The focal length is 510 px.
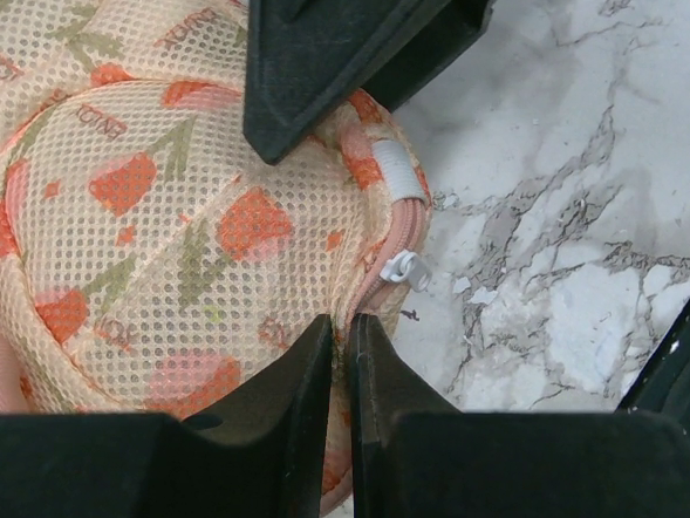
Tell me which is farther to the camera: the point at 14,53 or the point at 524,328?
the point at 524,328

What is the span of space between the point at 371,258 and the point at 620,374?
0.461 feet

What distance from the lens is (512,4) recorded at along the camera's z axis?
0.818 ft

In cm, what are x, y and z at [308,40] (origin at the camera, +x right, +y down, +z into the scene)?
(-0.9, -5.4, 12.7)

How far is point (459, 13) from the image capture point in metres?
0.185

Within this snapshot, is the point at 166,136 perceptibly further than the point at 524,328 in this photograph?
No

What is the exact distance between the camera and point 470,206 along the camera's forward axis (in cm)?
22.5

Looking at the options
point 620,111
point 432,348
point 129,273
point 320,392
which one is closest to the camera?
point 320,392

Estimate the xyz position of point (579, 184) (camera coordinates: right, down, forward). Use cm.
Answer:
(10.9, -3.4, 23.0)

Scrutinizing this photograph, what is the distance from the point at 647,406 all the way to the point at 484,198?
0.113 meters

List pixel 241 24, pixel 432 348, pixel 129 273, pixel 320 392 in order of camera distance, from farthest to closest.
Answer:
pixel 432 348, pixel 241 24, pixel 129 273, pixel 320 392

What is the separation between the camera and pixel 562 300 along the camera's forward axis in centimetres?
21.7

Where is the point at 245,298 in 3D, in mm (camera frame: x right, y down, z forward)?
(-27, 11, 138)

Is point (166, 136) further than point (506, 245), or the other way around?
point (506, 245)

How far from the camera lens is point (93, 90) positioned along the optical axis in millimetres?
152

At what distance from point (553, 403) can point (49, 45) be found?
0.220 meters

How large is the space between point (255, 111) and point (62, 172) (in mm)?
56

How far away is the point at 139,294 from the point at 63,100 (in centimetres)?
6.5

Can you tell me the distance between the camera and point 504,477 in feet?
0.101

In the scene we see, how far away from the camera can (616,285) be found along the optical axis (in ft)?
0.722

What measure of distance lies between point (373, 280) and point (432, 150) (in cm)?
11.1

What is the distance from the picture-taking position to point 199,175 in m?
0.139

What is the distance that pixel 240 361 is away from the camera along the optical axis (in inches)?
5.42
